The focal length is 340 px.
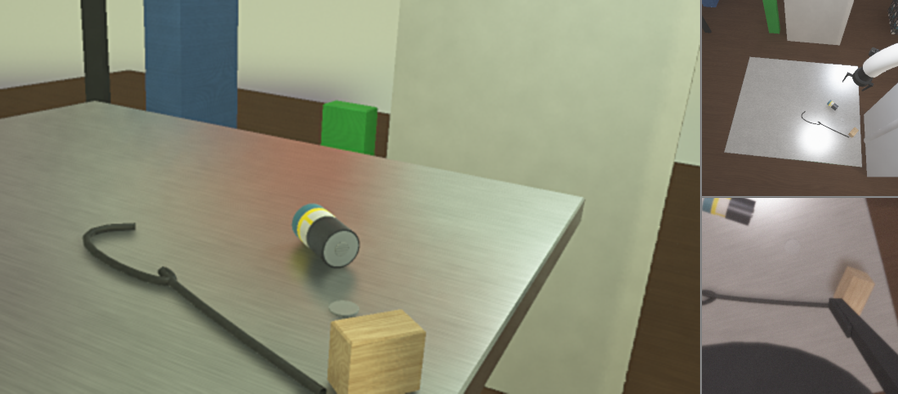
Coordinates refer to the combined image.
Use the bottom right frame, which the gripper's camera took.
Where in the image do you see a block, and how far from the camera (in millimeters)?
(855,288), 424 millimeters

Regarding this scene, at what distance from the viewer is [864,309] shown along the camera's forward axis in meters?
0.480

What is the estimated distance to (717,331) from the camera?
48.3cm

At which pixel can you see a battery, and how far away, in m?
(728, 205), 0.380 m

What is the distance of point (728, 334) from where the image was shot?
19.14 inches

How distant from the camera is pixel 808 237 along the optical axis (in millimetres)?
435
